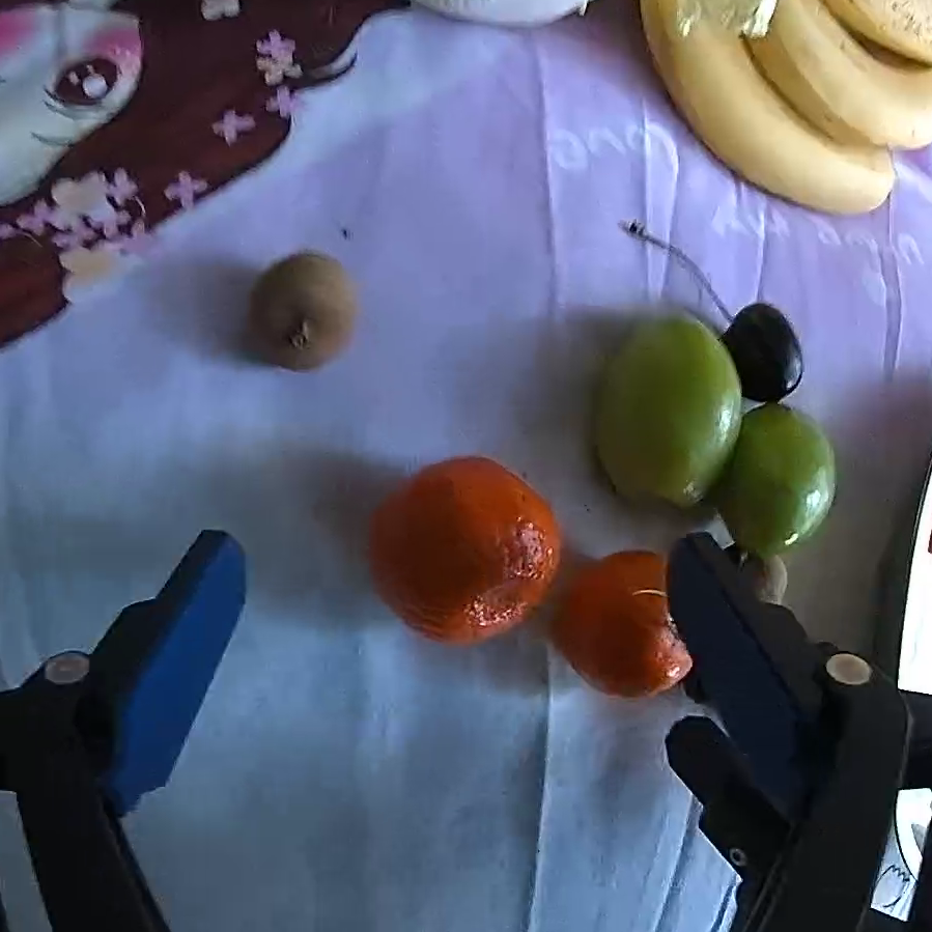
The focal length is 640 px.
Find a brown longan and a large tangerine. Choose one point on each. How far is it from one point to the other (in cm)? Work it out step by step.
Brown longan: pixel (303, 310), depth ≈ 13.4 cm
Large tangerine: pixel (466, 548), depth ≈ 11.9 cm
Gap across the image ≈ 5.9 cm
Depth gap = 13.4 − 11.9 = 1.5 cm
Total distance = √(gap across the image² + depth gap²) = √(5.9² + 1.5²) = 6.1 cm
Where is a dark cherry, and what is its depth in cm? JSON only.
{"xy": [764, 351], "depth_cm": 17.3}
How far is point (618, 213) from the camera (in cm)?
19.0
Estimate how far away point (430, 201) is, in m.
0.172
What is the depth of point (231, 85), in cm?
16.4
